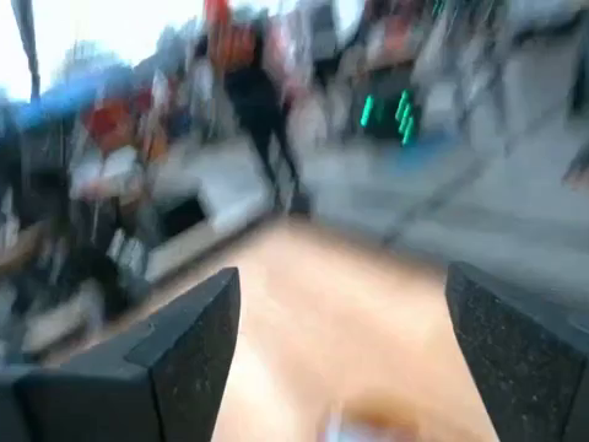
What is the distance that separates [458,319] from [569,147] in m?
2.920

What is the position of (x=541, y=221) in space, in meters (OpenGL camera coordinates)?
(1.208, -0.003, -1.914)

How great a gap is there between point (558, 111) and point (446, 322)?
3307 mm

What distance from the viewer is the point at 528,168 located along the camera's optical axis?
240.9 cm

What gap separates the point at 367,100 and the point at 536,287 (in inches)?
95.57

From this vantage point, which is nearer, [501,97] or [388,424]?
[388,424]

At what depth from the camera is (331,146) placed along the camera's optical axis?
4.298 m

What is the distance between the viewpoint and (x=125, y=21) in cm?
291.8

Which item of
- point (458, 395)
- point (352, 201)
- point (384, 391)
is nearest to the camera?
point (458, 395)

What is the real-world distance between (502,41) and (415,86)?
843 millimetres

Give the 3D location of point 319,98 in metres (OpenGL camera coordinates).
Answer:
(0.240, 1.155, -3.779)

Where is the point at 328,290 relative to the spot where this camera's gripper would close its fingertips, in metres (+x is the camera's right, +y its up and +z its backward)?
(0.035, -0.080, -0.457)

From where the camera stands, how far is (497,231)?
1984 mm

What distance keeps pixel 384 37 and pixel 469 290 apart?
3672 millimetres

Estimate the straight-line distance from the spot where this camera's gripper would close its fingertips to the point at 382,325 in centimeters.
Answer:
37.8

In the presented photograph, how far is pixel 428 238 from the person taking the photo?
2170 millimetres

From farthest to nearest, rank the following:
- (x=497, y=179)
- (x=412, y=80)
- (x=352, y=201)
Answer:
(x=412, y=80), (x=352, y=201), (x=497, y=179)

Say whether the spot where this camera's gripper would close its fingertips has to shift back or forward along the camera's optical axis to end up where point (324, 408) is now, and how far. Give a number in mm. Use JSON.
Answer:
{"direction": "forward", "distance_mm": 283}

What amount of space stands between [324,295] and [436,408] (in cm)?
23.7

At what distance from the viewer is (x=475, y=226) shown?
6.907ft

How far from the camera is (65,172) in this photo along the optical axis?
58.6 cm

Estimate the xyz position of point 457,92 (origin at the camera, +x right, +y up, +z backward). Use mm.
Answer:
(1400, 1103, -3394)

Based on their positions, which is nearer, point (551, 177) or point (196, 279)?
point (196, 279)

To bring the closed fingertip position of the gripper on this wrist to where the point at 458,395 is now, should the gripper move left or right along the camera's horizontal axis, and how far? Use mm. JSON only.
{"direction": "right", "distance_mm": 131}

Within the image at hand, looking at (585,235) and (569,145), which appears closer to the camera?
(585,235)

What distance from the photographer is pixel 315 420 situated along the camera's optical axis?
383 mm

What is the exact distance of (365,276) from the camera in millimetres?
560
